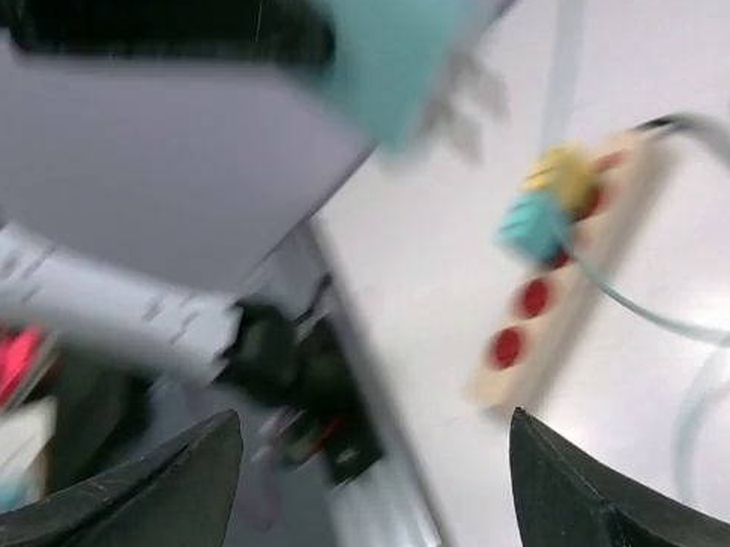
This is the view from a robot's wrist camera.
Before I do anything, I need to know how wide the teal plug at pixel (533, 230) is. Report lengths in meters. 0.050 m.
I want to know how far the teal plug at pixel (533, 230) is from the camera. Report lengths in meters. 0.442 m.
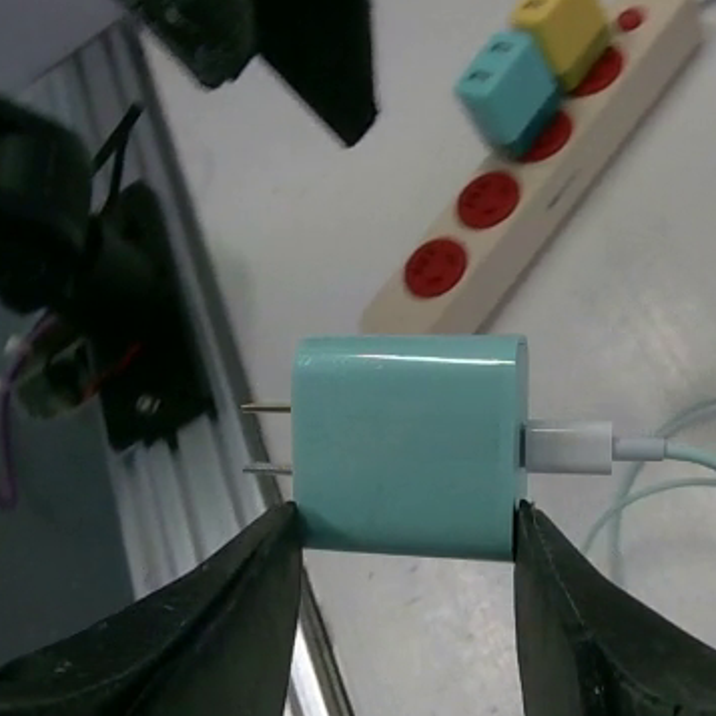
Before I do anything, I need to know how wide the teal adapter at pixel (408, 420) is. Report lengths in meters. 0.041 m.
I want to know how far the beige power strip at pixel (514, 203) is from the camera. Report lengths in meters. 0.397 m.
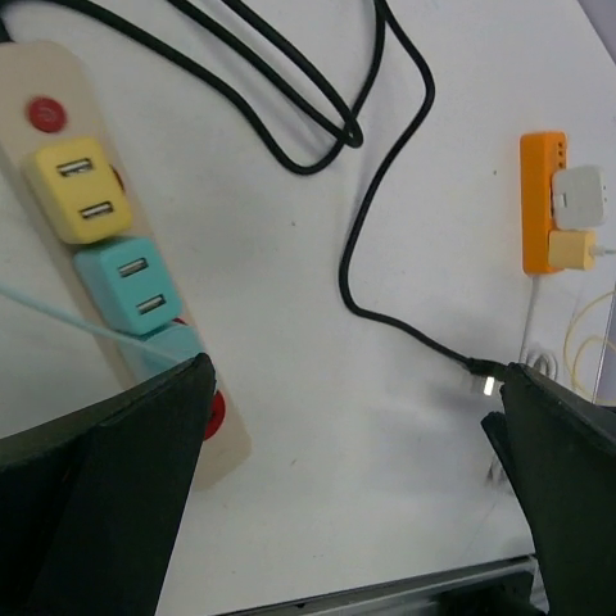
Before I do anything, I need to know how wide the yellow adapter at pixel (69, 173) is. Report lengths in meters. 0.031 m.
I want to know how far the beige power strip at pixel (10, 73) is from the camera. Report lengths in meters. 0.216 m.
